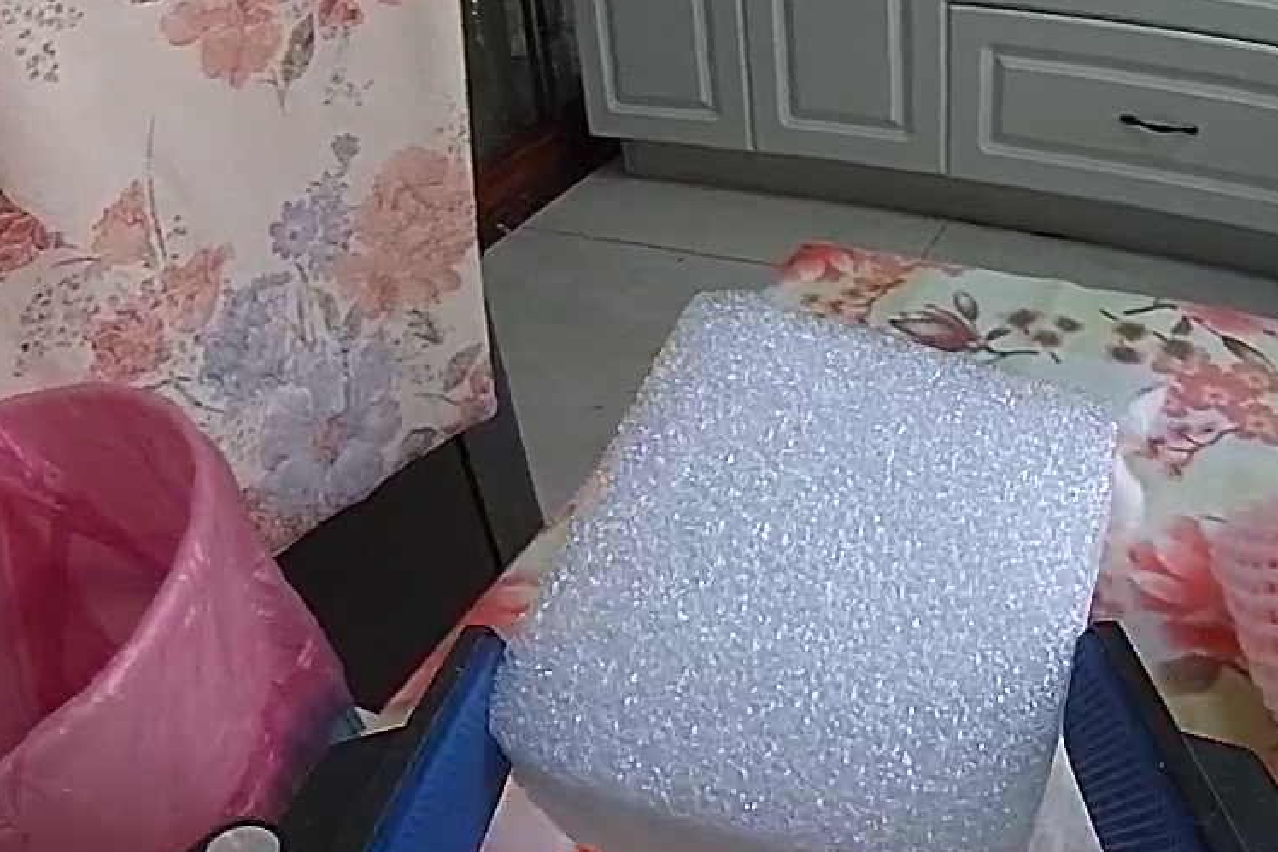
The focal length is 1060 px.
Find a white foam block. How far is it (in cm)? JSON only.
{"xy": [788, 665], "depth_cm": 11.0}
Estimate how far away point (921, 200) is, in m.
1.886
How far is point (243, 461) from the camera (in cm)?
58.3
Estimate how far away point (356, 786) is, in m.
0.085
